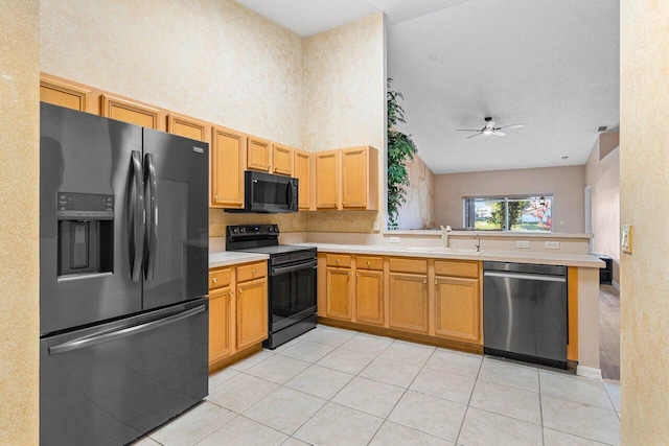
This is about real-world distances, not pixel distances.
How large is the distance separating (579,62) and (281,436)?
5649 millimetres

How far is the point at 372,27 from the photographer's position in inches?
164

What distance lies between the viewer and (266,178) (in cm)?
355

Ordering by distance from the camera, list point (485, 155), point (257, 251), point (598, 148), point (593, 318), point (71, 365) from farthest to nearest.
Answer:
point (485, 155)
point (598, 148)
point (257, 251)
point (593, 318)
point (71, 365)

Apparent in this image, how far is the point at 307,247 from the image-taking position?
384cm

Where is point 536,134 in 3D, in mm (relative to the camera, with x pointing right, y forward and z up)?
(4399, 7438, 1933)

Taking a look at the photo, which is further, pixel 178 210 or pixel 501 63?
pixel 501 63

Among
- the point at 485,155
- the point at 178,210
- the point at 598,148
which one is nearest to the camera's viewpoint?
the point at 178,210

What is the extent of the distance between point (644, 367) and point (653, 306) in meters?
0.25

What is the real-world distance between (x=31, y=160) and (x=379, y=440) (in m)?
2.07

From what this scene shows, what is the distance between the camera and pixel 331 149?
4.34 metres

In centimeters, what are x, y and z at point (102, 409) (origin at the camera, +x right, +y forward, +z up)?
(-116, 171, -94)

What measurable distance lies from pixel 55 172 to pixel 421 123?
6.79 metres

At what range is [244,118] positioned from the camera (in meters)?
3.82

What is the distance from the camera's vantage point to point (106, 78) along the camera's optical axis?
262 cm

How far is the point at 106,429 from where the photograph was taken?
173 centimetres

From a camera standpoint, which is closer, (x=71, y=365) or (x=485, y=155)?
(x=71, y=365)

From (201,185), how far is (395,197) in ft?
9.46

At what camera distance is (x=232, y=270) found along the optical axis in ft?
9.23

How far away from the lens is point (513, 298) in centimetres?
293

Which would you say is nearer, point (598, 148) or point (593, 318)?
point (593, 318)

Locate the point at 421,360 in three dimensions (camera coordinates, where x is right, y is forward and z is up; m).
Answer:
(0.77, 3.00, -1.21)

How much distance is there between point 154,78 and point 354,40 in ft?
8.19
